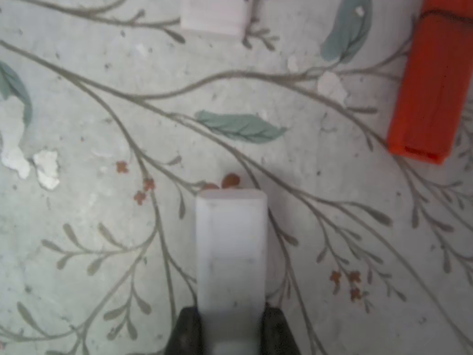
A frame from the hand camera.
[request] How far do I need to slide sideways to line up with the white usb drive at (x=229, y=254) (centimetres)?
[reply] left by 0.1
[request] How far is the white usb drive at (x=229, y=254) displaced vertically from the end effector's aim, in the end effector frame (centimetres)?
[reply] up by 2.5
[request] What offset, measured in the gripper's frame, separates the fingertips from the red drive at (x=444, y=61) (centimetres)?
[reply] right by 6.0, then up by 7.1, then forward by 2.6
